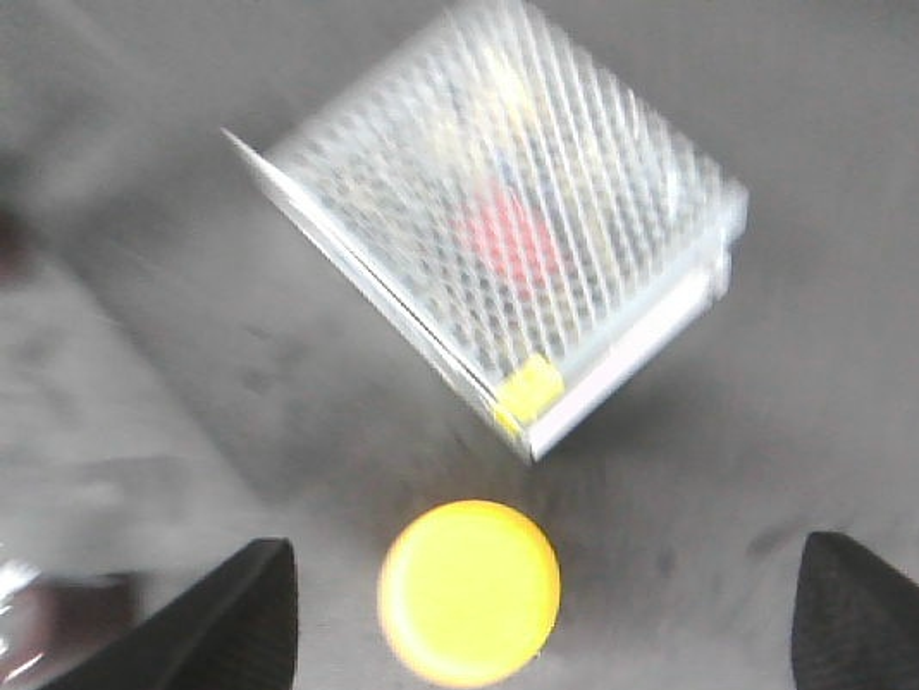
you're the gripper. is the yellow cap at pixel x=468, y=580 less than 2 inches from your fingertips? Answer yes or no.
No
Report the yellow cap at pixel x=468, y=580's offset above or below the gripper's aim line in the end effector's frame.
1.5 inches down
